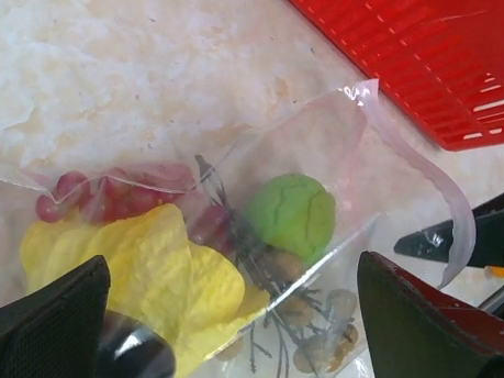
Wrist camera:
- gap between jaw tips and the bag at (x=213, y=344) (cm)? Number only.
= 12.2
